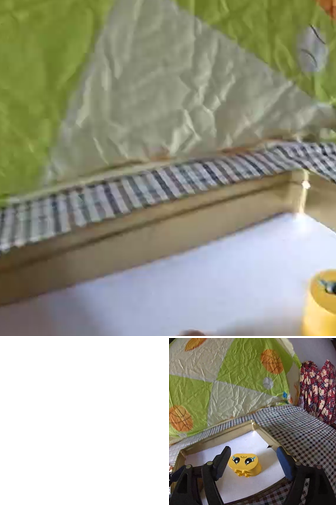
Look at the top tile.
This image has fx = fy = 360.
depth from camera for point <39, 142> 332 mm.
What's the range from the camera to point <309, 254>? 246 mm.
Compute the depth of point <253, 102> in camera coordinates. 429 mm.
Looking at this photo, what's the depth of point <81, 205>? 350 mm.
Which is the far one, point <335, 333> or point <250, 195>? Point <250, 195>.
Depth of point <277, 139> from the viewer? 464 mm.
How far apart are point <309, 254> and point <253, 102> in real space, point to point? 231 mm.
